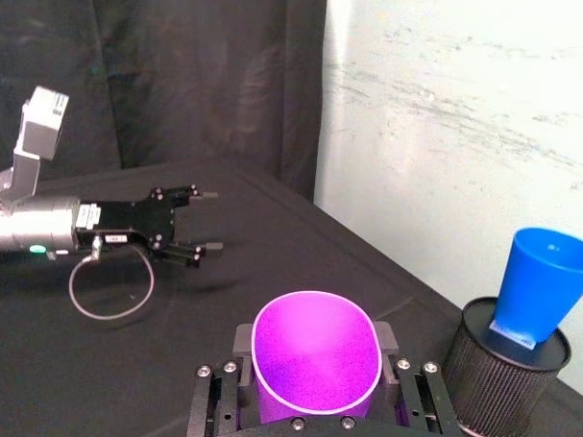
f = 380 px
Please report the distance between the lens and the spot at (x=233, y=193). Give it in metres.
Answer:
0.735 m
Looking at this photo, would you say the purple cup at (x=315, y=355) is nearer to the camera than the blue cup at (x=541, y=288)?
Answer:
yes
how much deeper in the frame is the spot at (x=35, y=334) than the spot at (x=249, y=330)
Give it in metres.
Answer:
0.247 m
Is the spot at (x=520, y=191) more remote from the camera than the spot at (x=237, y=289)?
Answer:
yes
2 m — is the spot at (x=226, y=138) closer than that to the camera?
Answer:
yes
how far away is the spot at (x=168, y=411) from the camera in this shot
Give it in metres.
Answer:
0.340 m
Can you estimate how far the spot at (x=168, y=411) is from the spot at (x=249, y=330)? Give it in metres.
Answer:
0.244 m
